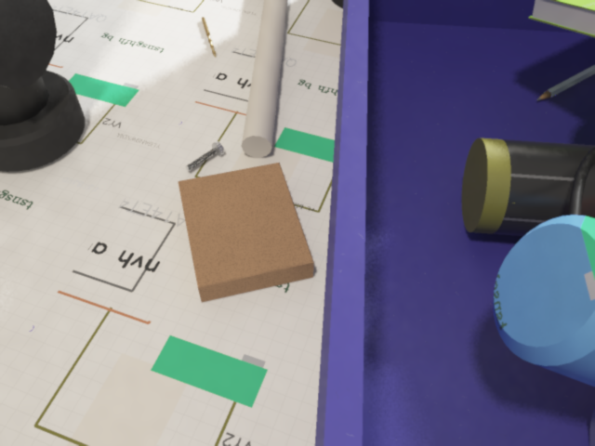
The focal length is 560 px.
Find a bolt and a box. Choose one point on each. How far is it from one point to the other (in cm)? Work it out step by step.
Bolt: pixel (215, 150), depth ≈ 46.4 cm
Box: pixel (244, 231), depth ≈ 39.7 cm
Gap in the image plane ≈ 7.3 cm
Depth gap = 46.4 - 39.7 = 6.7 cm
Straight-line distance = √(gap in the image plane² + depth gap²) = √(7.3² + 6.7²) = 9.9 cm
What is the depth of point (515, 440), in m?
0.328
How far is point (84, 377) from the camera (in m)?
0.352
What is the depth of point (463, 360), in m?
0.358
